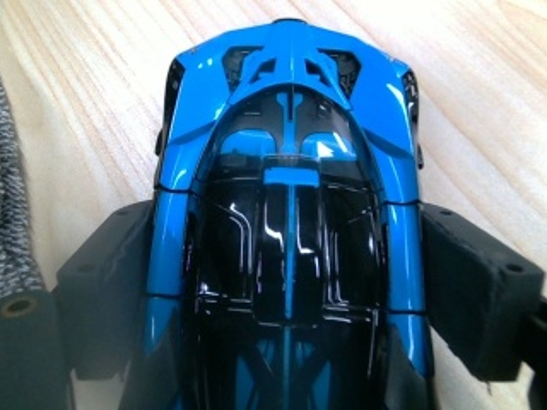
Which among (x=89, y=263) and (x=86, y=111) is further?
(x=86, y=111)

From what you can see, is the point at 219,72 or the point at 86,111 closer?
the point at 219,72

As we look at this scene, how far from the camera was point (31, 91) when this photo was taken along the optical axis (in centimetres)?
12.1

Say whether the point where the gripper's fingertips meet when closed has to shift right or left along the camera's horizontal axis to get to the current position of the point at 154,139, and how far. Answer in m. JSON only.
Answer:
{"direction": "left", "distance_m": 0.039}

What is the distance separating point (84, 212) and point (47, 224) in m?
0.012

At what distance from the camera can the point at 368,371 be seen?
76 mm

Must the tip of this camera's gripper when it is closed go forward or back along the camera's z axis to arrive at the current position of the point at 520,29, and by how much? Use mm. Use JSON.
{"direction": "forward", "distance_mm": 28}

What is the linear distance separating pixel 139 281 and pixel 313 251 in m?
0.036

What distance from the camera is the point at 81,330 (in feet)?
0.197

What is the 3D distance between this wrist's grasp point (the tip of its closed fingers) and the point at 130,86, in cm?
6.9

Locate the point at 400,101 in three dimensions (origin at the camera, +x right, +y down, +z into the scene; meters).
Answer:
(0.029, -0.023, 0.086)

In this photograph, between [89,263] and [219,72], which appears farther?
[219,72]

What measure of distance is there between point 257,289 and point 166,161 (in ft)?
0.110

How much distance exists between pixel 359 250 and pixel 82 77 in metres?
0.109

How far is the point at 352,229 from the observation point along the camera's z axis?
79 millimetres

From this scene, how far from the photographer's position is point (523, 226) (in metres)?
0.115

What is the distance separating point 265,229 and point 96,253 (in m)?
0.033

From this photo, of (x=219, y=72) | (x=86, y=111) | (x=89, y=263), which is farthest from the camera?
(x=86, y=111)

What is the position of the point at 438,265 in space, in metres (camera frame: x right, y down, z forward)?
(0.034, 0.013, 0.080)

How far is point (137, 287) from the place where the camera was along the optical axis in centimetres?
7.3

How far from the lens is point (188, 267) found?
7.6 cm

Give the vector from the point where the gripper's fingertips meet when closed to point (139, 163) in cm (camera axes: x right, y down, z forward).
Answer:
(-4.3, -2.0, 0.2)

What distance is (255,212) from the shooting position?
7.8 centimetres

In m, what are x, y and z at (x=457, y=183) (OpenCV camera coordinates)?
(0.056, -0.007, 0.119)

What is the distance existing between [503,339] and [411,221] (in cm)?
2.6

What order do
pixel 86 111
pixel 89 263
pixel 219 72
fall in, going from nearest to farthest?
pixel 89 263 < pixel 219 72 < pixel 86 111

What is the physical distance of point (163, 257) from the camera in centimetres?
7.5
